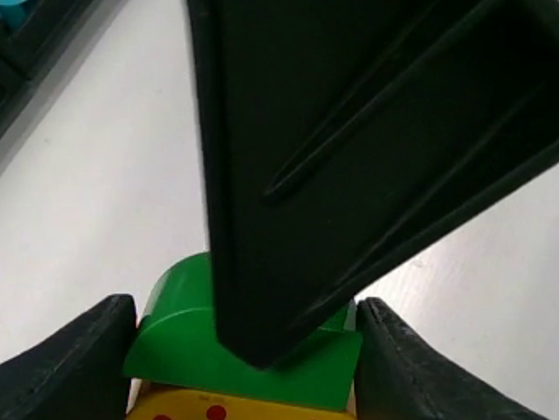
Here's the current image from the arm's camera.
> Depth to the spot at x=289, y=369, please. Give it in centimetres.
12.7 centimetres
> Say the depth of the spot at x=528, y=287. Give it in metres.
0.368 metres
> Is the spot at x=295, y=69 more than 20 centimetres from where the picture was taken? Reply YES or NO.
NO
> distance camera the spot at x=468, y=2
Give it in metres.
0.089 metres
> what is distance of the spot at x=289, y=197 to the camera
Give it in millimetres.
106 millimetres
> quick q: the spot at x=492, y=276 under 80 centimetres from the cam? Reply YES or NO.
YES
